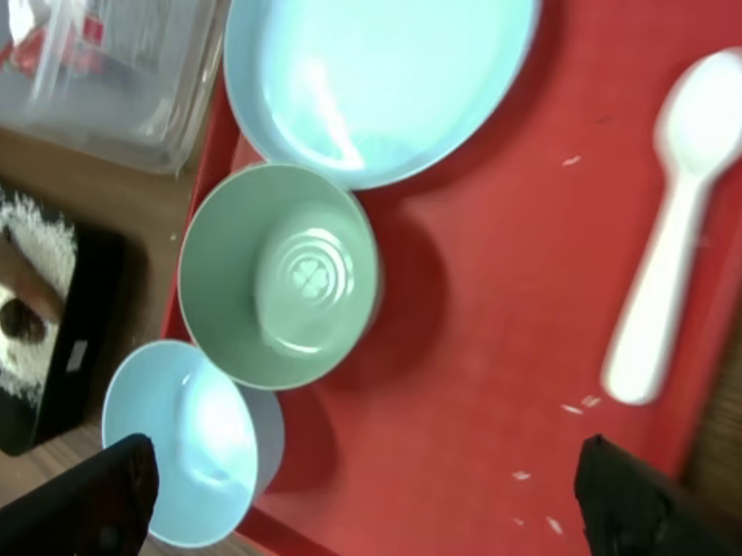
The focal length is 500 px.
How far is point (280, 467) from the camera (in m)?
0.311
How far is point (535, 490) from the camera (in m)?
0.252
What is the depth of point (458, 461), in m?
0.267
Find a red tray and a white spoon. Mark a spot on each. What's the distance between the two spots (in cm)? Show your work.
Red tray: at (513, 230), depth: about 25.8 cm
White spoon: at (713, 108), depth: about 21.6 cm
Difference in the image plane: about 9.0 cm
Depth difference = 25.8 - 21.6 = 4.2 cm
Distance = sqrt(difference in the image plane^2 + depth difference^2) = sqrt(9.0^2 + 4.2^2) = 9.9 cm
